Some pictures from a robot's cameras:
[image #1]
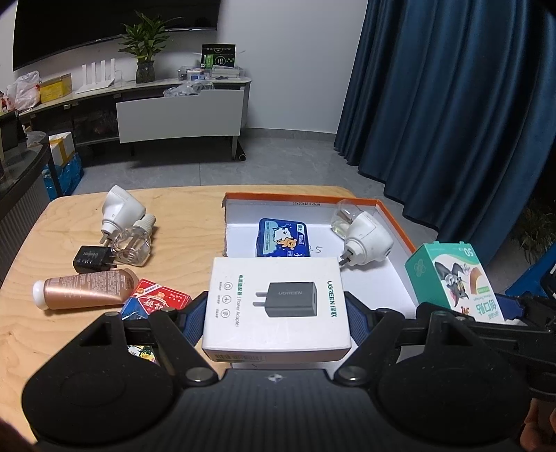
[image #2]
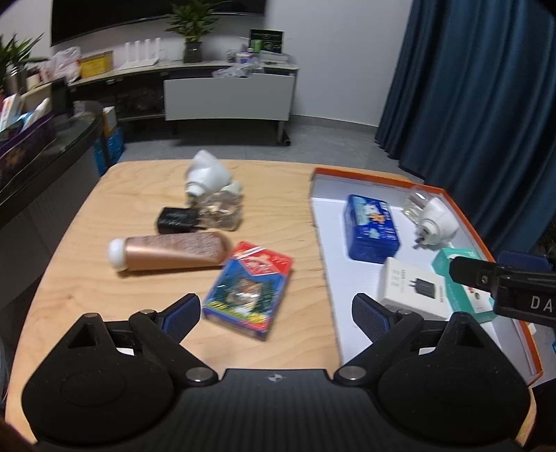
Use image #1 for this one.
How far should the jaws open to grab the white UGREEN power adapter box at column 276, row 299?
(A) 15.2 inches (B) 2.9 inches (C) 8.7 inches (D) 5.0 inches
(B) 2.9 inches

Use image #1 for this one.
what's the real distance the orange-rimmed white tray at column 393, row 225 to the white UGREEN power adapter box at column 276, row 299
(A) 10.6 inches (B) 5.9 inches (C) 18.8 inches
(A) 10.6 inches

